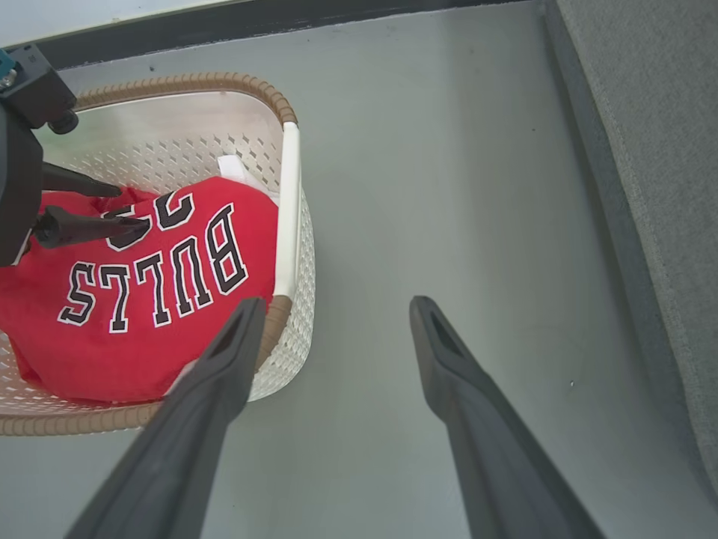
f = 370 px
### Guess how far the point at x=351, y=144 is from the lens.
39.7 cm

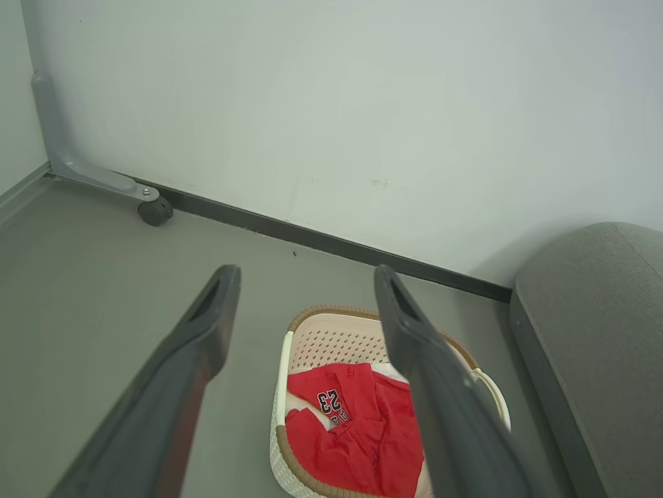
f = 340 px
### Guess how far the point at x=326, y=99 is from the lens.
55.6 cm

